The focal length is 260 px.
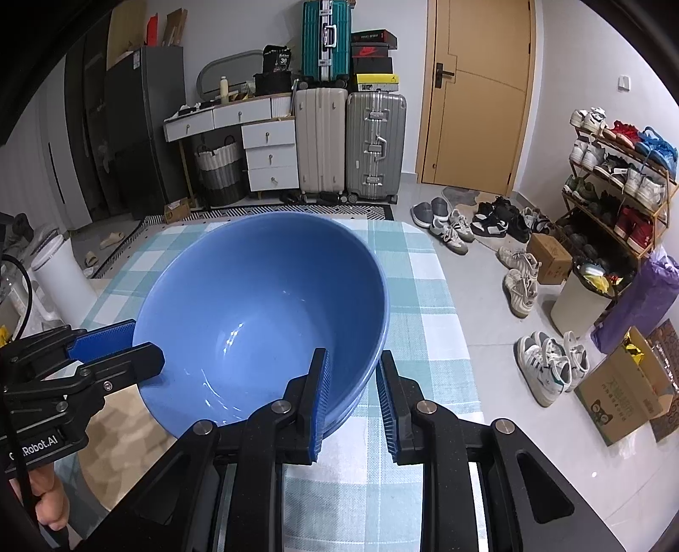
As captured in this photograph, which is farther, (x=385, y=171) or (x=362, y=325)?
(x=385, y=171)

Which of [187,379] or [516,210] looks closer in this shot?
[187,379]

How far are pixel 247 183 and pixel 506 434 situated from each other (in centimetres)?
232.0

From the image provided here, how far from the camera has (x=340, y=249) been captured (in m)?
0.184

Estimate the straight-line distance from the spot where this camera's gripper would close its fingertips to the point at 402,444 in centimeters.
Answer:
6.2

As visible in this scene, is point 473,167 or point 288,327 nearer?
point 288,327

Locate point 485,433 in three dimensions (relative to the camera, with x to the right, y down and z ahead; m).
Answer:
(0.045, 0.048, 0.071)

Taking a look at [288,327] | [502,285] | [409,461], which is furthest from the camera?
[502,285]

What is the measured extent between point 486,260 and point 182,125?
7.759 feet

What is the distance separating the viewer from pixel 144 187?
1.607 m

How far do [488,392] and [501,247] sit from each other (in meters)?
1.021

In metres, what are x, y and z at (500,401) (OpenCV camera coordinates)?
(0.547, 0.400, 0.787)

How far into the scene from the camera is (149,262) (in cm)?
52.2

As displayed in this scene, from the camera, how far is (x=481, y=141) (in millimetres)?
1936

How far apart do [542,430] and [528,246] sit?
3.719 ft

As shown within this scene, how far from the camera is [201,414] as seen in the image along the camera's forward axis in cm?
13.9

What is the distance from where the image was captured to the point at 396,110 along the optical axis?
139.0cm

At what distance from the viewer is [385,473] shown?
231 millimetres

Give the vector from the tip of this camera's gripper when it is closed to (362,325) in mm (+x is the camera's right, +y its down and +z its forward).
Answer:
(5, -15, 34)

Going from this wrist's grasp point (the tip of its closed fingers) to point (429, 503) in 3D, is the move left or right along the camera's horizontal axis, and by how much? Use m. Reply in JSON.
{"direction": "right", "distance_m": 0.018}

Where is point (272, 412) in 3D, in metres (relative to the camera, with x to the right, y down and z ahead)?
(-0.026, 0.039, 0.075)

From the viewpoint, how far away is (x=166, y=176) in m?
1.619

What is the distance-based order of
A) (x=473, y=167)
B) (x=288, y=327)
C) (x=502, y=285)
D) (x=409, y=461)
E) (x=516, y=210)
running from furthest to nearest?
(x=473, y=167) > (x=516, y=210) > (x=502, y=285) > (x=288, y=327) > (x=409, y=461)

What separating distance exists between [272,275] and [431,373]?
234mm

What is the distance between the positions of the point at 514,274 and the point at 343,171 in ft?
4.382

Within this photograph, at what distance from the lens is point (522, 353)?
886 millimetres

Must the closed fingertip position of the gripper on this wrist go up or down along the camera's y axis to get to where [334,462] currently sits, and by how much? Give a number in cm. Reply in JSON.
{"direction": "down", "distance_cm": 14.9}
